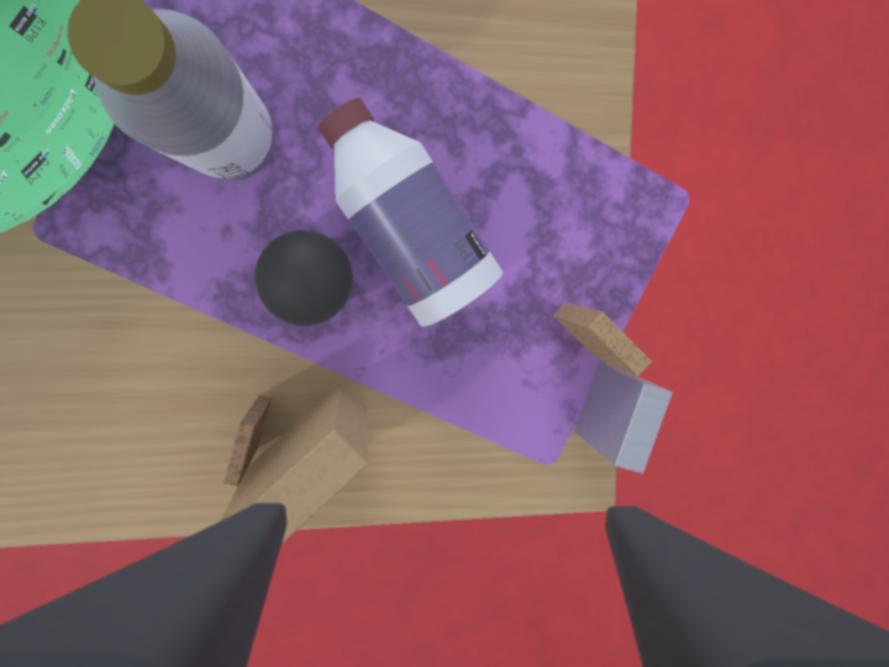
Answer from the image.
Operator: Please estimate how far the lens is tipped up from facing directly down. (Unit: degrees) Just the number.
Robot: 11
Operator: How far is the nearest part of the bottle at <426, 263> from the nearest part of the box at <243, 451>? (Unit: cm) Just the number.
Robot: 11
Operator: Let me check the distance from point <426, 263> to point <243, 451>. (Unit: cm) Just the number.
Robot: 14
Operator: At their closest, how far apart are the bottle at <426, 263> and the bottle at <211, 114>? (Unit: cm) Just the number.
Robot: 3
